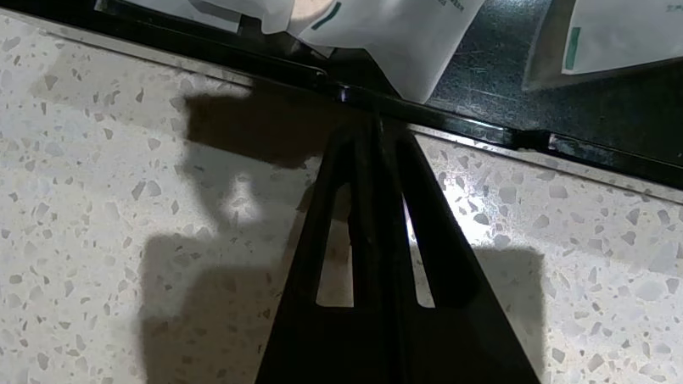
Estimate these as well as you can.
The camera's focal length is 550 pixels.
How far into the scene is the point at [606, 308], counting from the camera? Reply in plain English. From where the picture was taken, the point at [606, 308] is about 17.0 cm away.
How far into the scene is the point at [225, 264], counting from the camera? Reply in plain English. From where the picture was taken, the point at [225, 264] is about 15.9 cm away.
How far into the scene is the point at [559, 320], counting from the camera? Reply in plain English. From where the picture was taken, the point at [559, 320] is about 17.2 cm away.
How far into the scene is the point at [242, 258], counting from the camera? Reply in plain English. From where the picture was taken, the point at [242, 258] is about 15.9 cm away.
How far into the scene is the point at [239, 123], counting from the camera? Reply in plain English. From where the picture was taken, the point at [239, 123] is about 15.9 cm away.
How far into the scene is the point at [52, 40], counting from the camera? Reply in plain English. From where the picture was taken, the point at [52, 40] is about 16.3 cm away.
